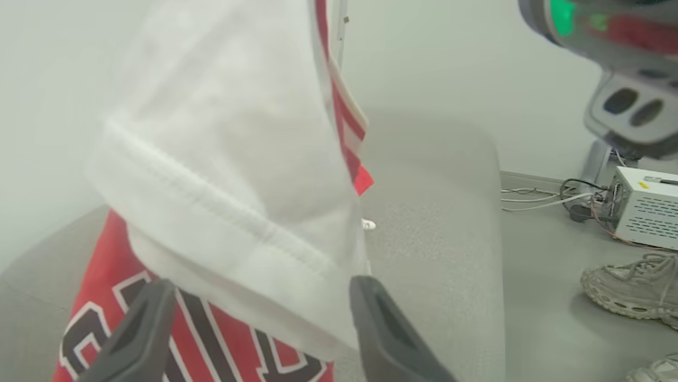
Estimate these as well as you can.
Distance, the white box located at (647, 207) to point (540, 96), in feet? Reply in plain English.
The distance is about 1.3 feet.
Distance, point (627, 204) to point (573, 172), in feet? Reply in plain English.
The distance is about 0.8 feet.
Distance, point (472, 70) to point (35, 276), in feet? Reply in plain English.
The distance is about 4.3 feet.
Distance, point (412, 168) to point (424, 312), in feet? Reply in plain English.
The distance is about 1.1 feet.
How far away does the white box located at (647, 207) sit from the point where this was shot, in feet? Reply in plain English.
It's roughly 3.9 feet from the lens.
When you look at this photo, can you tell me which of the two, point (573, 172) or point (412, 168), is positioned farther away from the camera that took it? Reply in plain English.
It's point (573, 172).
For this image, determine the depth of point (540, 96). [feet] Reply in plain English.
It's 4.6 feet away.
So is point (35, 276) further from the camera than 0.6 feet, would you say?
yes
